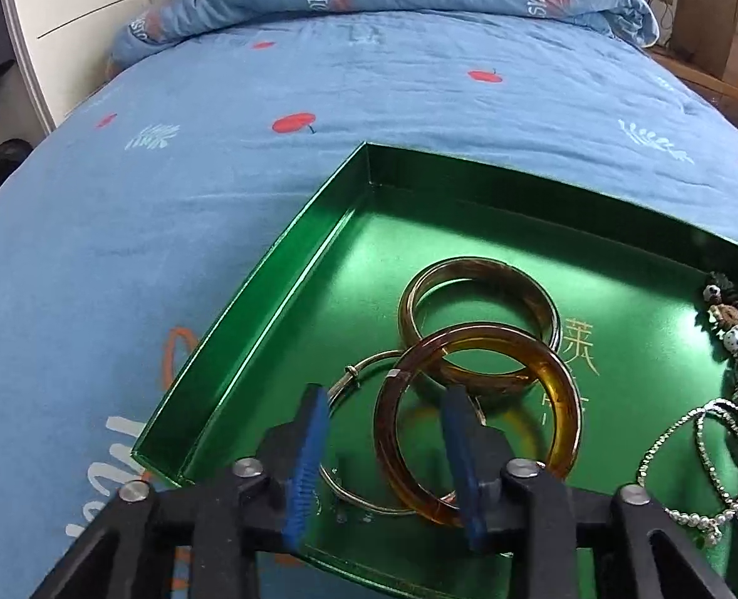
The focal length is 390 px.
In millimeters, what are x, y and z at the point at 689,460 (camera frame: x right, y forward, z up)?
(146, 120, -76)

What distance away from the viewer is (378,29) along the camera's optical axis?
1.973ft

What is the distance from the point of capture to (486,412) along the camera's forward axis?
5.87 inches

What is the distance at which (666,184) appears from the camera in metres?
0.259

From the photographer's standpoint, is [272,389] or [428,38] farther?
[428,38]

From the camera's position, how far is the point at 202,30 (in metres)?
0.777

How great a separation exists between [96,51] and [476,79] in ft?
4.480

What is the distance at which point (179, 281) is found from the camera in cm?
21.3

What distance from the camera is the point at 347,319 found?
0.612 feet

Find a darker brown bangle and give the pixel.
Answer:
(479, 305)

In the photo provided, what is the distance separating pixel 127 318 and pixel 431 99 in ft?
1.129

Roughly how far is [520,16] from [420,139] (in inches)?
31.01

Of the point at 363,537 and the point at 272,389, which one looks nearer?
the point at 363,537

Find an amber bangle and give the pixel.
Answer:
(479, 424)

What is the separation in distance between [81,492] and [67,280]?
0.171 m

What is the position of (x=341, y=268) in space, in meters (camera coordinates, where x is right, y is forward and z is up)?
(-0.015, 0.207, 0.016)

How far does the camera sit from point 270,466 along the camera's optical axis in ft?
0.251

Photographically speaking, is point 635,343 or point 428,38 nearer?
point 635,343

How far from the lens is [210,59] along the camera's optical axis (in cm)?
58.6

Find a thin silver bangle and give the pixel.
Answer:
(351, 387)

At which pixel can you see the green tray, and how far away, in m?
[250, 305], 0.167 m
